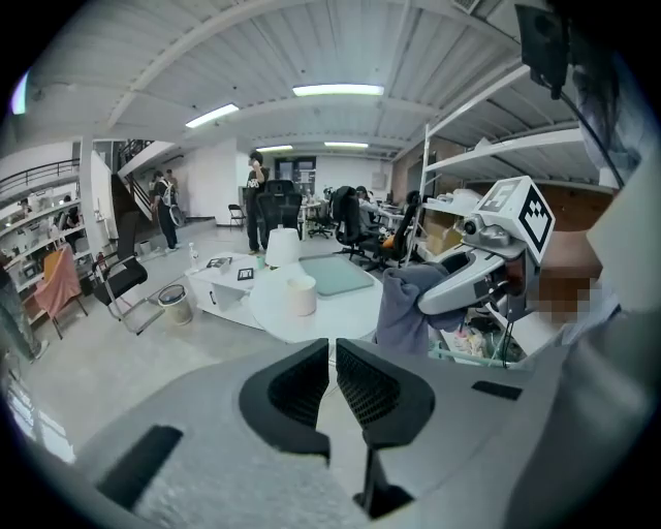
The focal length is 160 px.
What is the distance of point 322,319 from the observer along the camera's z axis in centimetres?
41.2

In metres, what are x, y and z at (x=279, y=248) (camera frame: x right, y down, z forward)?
(-0.254, -0.073, 0.757)

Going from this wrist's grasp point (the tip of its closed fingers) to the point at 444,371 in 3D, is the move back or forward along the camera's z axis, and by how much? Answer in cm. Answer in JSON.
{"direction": "back", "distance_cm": 5.9}

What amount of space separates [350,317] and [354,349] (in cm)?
35.1

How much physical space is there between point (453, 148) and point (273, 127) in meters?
4.115

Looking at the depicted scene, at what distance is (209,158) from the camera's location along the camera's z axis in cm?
355.2

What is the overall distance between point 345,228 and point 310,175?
3.511 m

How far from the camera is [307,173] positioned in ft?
15.327

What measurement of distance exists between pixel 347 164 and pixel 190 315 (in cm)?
535.5

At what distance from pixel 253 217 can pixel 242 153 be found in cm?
324.5

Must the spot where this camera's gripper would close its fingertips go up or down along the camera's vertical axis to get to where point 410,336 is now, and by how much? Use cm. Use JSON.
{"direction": "down", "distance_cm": 3.2}

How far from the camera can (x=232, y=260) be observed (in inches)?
48.35

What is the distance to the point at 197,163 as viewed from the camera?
3.572 m

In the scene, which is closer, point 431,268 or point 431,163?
point 431,268

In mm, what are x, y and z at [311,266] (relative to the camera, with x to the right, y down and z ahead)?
(-88, 14, 724)

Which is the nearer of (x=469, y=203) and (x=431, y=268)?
(x=431, y=268)

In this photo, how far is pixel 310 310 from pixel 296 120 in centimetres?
436.9

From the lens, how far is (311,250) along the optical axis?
296.6 cm

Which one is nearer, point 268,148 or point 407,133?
point 407,133

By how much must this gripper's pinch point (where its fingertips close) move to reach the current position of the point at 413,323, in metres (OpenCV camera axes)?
(0.088, 0.017, 0.051)

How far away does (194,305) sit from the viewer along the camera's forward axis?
1197mm

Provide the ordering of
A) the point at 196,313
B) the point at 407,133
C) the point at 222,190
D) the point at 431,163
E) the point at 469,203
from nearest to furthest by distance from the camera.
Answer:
the point at 469,203 < the point at 196,313 < the point at 431,163 < the point at 407,133 < the point at 222,190

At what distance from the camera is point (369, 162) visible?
4.503 m

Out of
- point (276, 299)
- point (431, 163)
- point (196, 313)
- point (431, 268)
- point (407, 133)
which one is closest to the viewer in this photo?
point (431, 268)

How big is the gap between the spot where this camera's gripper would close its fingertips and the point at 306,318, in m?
0.325

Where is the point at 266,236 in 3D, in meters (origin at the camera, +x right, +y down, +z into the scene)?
(-0.781, -0.335, 1.838)

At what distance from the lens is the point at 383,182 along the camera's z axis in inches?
183.69
